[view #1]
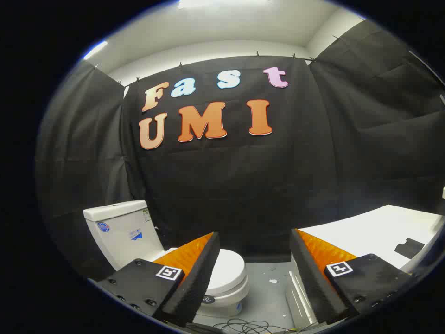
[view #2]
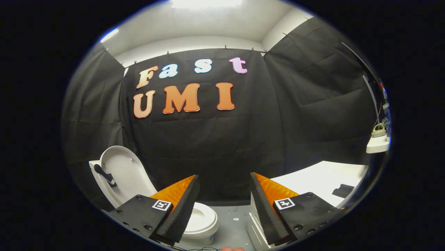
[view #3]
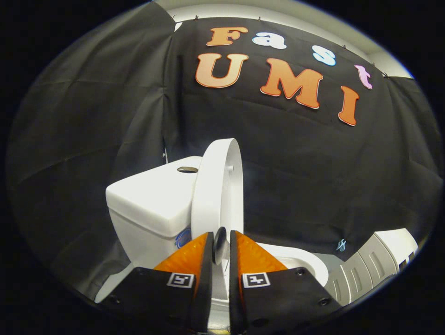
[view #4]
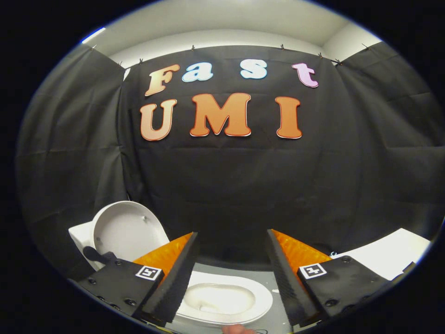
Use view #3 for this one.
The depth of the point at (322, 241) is 1.06 m.
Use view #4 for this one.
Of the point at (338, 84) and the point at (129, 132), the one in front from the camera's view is the point at (338, 84).
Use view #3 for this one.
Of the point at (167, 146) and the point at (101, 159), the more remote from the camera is the point at (167, 146).
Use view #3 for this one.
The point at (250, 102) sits 0.92 m from the camera.
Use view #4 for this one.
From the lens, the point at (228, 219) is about 1.08 m away.
